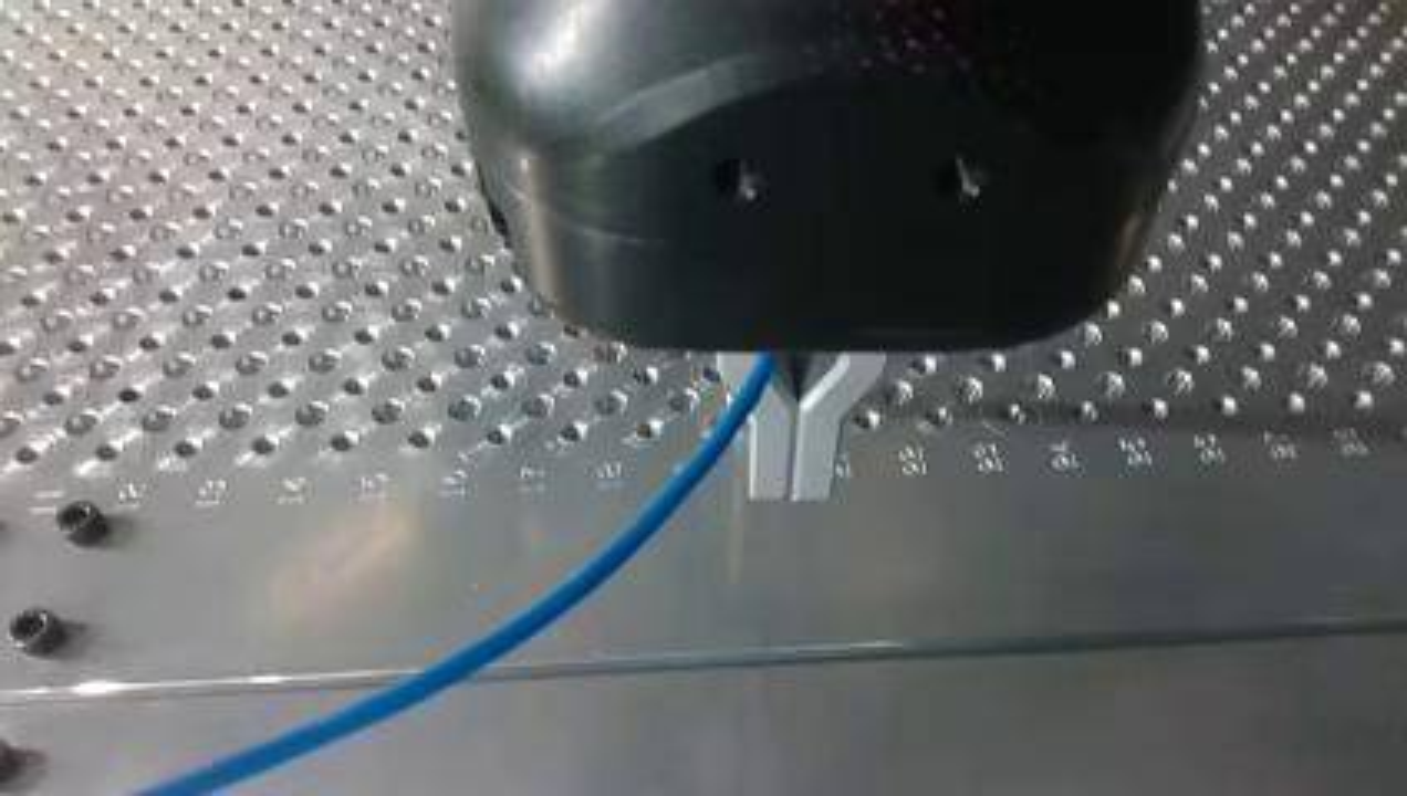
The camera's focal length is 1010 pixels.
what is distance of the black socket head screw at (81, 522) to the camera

Roughly 24.2 centimeters.

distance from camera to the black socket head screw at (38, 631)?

Roughly 22.3 centimeters.

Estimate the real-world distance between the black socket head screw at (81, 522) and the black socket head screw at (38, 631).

Roughly 2.9 centimeters.

